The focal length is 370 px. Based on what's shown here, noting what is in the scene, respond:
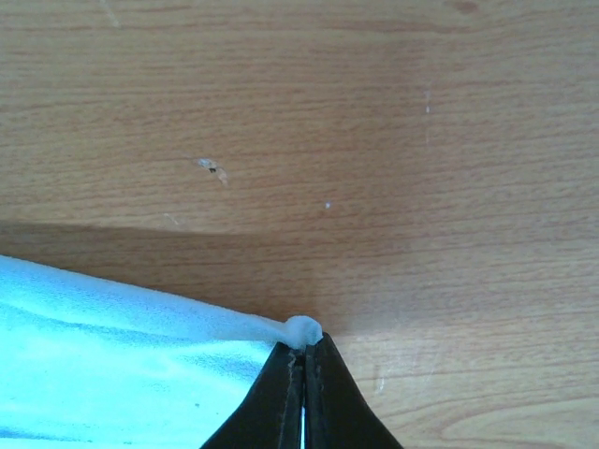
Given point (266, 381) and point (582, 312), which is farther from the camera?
point (582, 312)

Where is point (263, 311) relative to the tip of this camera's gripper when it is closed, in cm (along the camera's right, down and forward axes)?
(-1.1, -0.8, 0.5)

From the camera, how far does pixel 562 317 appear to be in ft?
0.331

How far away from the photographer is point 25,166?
0.297 feet

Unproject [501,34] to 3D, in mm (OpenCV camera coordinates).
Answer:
(46, -43, 82)

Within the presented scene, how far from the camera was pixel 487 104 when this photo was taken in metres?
0.086

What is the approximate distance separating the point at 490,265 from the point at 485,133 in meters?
0.035

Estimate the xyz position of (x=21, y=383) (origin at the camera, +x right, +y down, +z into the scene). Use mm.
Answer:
(-83, 48, 109)

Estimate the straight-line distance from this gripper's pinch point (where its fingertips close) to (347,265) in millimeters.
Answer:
24

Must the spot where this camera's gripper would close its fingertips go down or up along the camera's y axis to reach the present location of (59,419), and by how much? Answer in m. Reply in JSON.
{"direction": "down", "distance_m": 0.028}

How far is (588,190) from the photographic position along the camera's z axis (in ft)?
0.299

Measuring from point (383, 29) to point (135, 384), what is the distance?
0.115 m

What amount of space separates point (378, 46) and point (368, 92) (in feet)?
0.033

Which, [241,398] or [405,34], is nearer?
[405,34]

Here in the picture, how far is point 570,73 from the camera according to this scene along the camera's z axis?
0.275ft

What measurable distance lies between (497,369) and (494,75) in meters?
0.081

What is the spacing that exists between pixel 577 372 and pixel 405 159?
8.3cm

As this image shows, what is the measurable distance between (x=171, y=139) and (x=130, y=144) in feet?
0.034

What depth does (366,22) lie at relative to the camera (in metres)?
0.081

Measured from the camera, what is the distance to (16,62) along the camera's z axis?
0.275ft

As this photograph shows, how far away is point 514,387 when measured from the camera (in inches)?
4.23

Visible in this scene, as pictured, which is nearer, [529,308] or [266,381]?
[266,381]

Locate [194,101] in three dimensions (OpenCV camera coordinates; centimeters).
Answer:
(-2.5, -2.9, 8.6)

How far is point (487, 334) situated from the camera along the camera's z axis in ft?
0.336

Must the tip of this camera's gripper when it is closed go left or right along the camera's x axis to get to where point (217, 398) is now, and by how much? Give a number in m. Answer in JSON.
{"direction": "left", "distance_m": 0.025}
